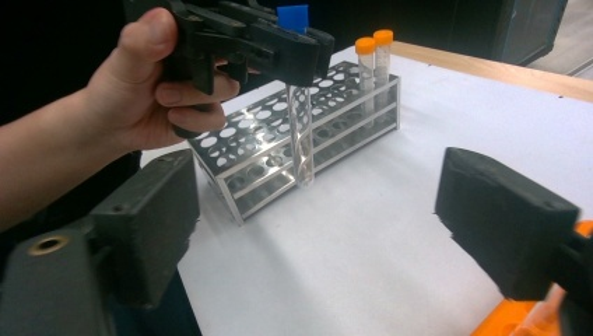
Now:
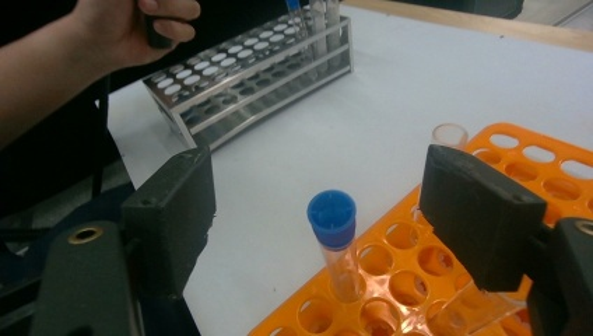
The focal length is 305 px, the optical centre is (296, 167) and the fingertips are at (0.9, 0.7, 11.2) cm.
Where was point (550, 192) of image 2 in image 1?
out of view
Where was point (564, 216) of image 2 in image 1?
out of view
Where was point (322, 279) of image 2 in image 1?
out of view
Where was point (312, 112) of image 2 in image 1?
[356, 173]
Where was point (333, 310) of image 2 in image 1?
out of view
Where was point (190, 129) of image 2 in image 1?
[234, 194]
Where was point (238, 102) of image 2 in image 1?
[283, 165]
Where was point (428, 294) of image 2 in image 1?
out of view
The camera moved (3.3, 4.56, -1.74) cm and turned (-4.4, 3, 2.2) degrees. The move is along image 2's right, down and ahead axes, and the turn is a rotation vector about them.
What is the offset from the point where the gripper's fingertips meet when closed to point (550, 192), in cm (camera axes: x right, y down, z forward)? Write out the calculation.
Match in image 1: out of view, so can't triangulate
Depth by eye ≈ 18.4 cm
Right of the camera ≈ 15.5 cm
Down from the camera ≈ 1.5 cm
From the fingertips = (right, down, depth) − fingertips = (15.5, 1.5, 18.4) − (0.9, 0.7, 11.2) = (14.6, 0.8, 7.2) cm
Between the fingers? no
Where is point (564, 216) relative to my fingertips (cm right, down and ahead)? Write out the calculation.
Match in image 1: out of view, so can't triangulate
Depth by eye ≈ 16.8 cm
Right of the camera = (x − centre x) × depth / focal length = (564 − 296) × 16.8 / 305 = 14.8 cm
Down from the camera = (y − centre y) × depth / focal length = (216 − 167) × 16.8 / 305 = 2.7 cm
From the fingertips = (right, down, depth) − fingertips = (14.8, 2.7, 16.8) − (0.9, 0.7, 11.2) = (13.9, 2.0, 5.6) cm
Between the fingers? no
